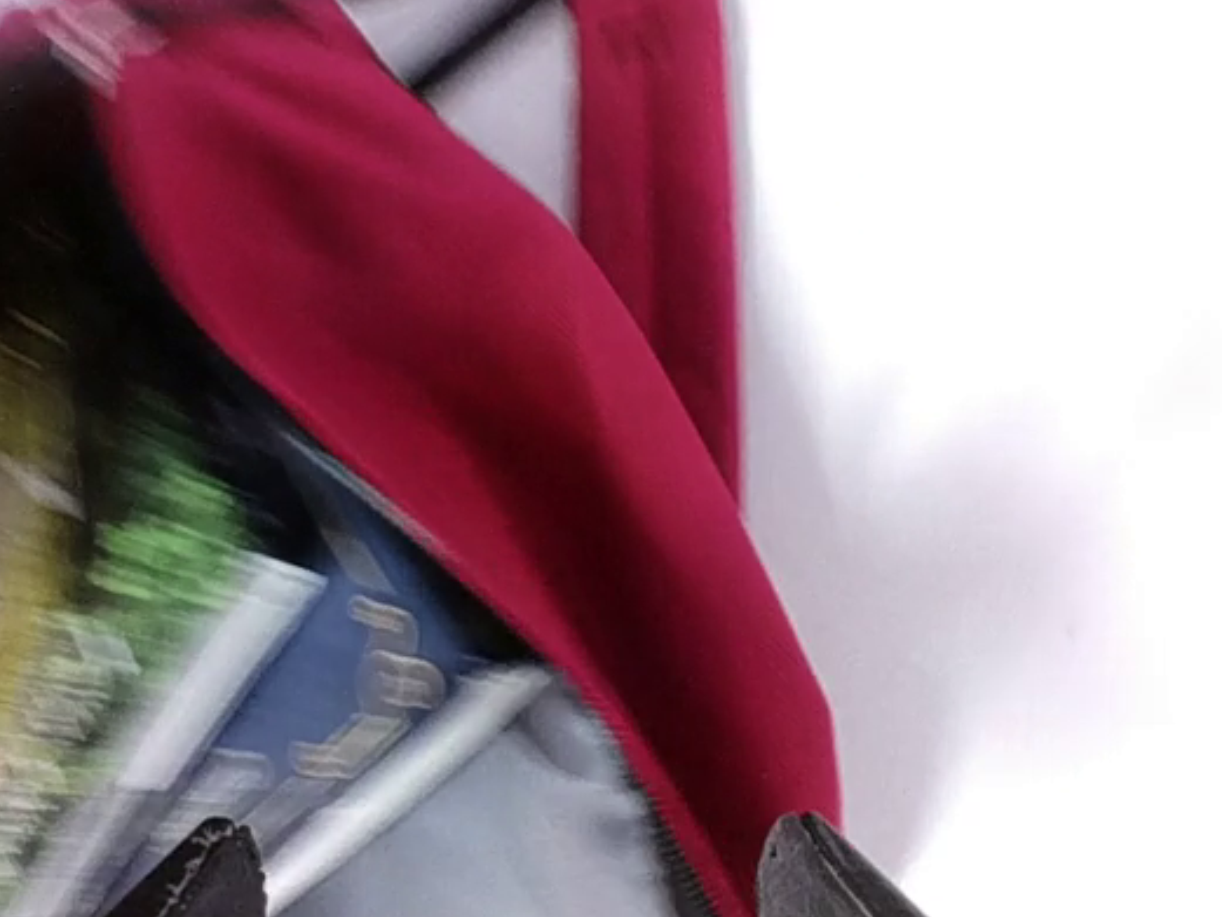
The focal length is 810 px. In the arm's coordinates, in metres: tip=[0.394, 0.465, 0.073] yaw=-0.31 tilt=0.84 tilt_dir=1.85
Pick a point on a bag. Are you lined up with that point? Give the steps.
Bag: pixel (517, 381)
Spot straight below the gripper: (657, 795)
Offset right in the image ~ -0.010 m
Offset up in the image ~ 0.067 m
Image right, in the arm's axes = (cos(yaw), sin(yaw)) = (cos(-0.31), sin(-0.31)) = (0.952, -0.305)
Image up, in the arm's axes = (-sin(yaw), cos(yaw)) = (0.305, 0.952)
Move = offset right * image right + offset up * image up = -0.010 * (0.952, -0.305) + 0.067 * (0.305, 0.952) = (0.011, 0.067) m
Target = tip + move = (0.394, 0.465) + (0.011, 0.067) = (0.405, 0.532) m
Length of the move = sqrt(0.011**2 + 0.067**2) = 0.068 m
Lined up (within 0.02 m)? 0.068 >= 0.02, so no
